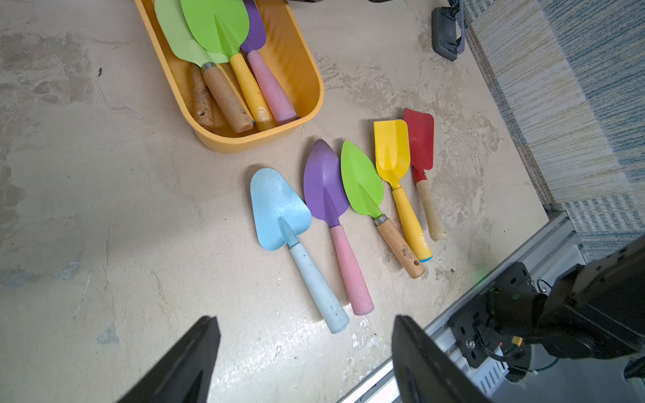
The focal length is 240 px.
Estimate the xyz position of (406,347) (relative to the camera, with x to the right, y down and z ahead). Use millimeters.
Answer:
(29, 48, 89)

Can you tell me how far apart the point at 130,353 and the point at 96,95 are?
25.3 centimetres

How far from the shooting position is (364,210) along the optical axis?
0.351m

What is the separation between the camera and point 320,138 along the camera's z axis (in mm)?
349

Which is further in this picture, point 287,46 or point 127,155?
point 287,46

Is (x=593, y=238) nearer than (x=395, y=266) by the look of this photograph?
No

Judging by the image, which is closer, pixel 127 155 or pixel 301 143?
pixel 127 155

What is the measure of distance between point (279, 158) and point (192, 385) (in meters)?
0.269

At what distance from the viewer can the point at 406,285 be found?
363 millimetres

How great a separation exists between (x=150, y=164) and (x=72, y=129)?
3.10 inches

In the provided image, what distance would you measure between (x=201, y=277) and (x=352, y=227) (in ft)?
0.650

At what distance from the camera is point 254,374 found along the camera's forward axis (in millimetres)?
263

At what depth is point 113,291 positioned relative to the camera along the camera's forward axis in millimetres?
224

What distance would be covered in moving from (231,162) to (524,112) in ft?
2.062

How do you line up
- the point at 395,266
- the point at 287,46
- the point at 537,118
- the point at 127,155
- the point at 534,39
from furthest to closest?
the point at 537,118
the point at 534,39
the point at 395,266
the point at 287,46
the point at 127,155

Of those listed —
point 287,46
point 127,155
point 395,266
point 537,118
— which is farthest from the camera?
point 537,118

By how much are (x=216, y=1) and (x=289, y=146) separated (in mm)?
181

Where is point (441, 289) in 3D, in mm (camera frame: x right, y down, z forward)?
(178, 125, 385)

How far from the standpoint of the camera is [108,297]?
0.222 meters

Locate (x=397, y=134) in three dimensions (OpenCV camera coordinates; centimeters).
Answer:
(11.5, -9.8, 38.2)

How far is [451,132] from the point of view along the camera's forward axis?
46.4cm

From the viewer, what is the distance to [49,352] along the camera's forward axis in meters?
0.200

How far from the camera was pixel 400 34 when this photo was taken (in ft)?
1.505
